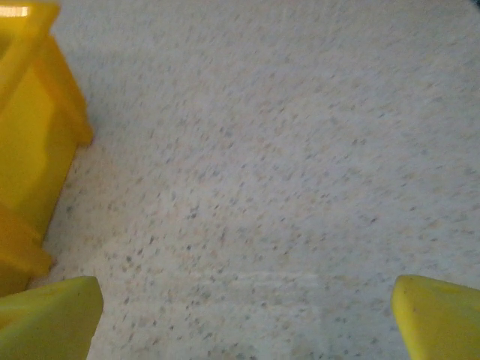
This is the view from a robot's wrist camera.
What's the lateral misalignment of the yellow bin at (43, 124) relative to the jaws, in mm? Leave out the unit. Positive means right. -109
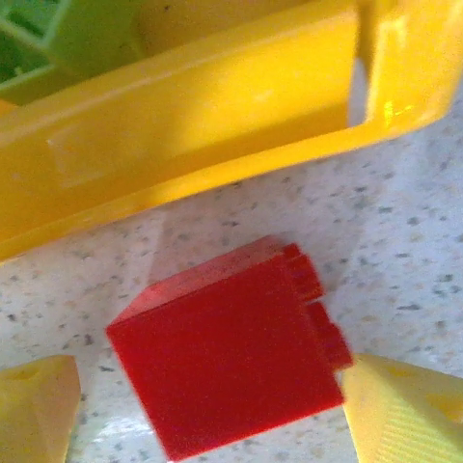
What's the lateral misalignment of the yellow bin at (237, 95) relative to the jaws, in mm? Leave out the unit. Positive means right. +4
